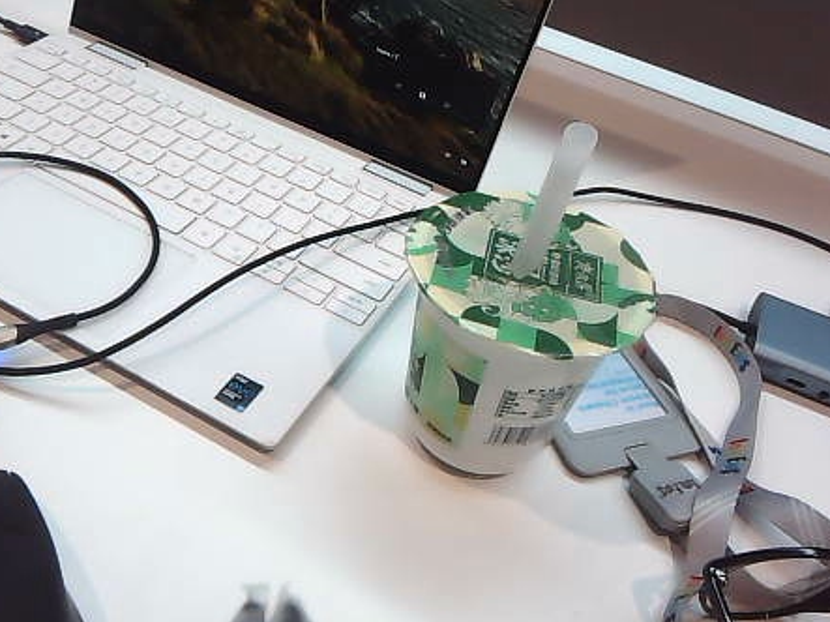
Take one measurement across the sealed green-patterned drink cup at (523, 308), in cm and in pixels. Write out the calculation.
Physical size ≈ 10.1 cm
Edges: (406, 377), (631, 245)
Size in the image = sqrt((631 - 406)^2 + (377 - 245)^2) = 261 px
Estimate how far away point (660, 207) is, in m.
0.522
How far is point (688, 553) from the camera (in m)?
0.329
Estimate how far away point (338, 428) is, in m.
0.363
